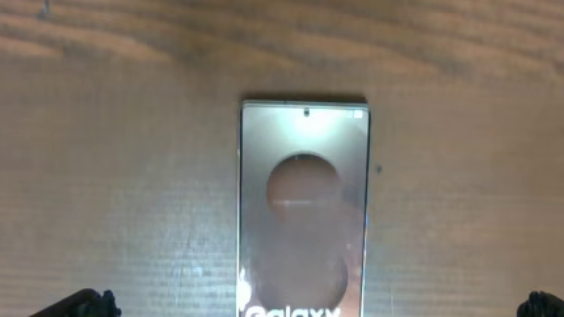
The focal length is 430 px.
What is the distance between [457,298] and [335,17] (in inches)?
7.79

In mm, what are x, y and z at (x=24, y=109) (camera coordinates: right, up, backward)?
(-141, 27, -247)

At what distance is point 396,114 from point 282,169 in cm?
7.9

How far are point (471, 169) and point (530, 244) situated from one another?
69mm

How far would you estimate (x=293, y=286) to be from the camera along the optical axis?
258 millimetres

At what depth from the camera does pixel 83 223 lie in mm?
255

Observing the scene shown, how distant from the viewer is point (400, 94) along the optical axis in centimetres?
25.9

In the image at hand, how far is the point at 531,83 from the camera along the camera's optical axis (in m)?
0.263

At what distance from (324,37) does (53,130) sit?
0.163 m

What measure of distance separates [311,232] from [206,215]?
6.3 cm

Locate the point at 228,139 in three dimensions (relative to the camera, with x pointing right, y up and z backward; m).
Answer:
(-0.031, 0.011, -0.255)

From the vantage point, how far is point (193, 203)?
257 mm

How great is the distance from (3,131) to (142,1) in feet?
0.344

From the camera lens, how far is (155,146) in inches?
9.95

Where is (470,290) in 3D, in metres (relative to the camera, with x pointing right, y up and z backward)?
(0.126, -0.089, -0.274)

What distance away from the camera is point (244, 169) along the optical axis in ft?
0.815

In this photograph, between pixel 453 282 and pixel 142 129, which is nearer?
pixel 142 129

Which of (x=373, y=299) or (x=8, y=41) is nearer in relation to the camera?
(x=8, y=41)

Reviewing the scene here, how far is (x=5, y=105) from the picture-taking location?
24.6cm

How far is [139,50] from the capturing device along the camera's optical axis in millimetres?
247

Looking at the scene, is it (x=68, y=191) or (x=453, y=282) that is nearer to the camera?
(x=68, y=191)
